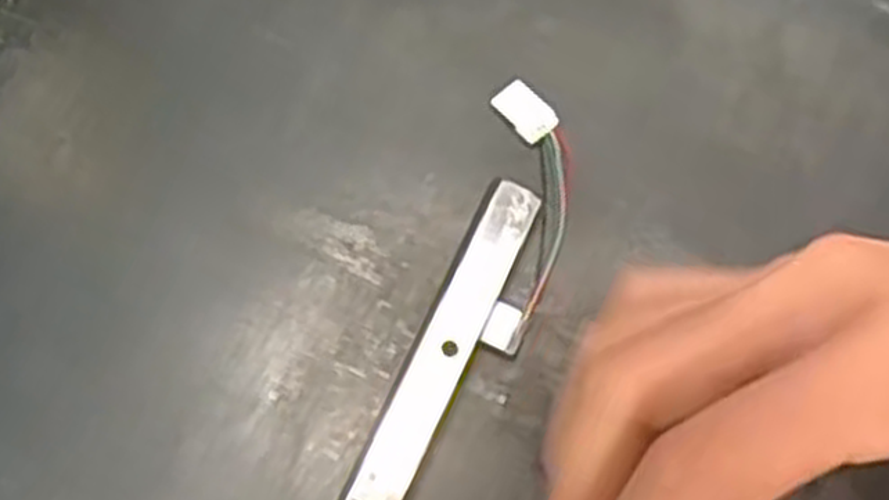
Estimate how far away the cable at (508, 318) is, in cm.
30.8
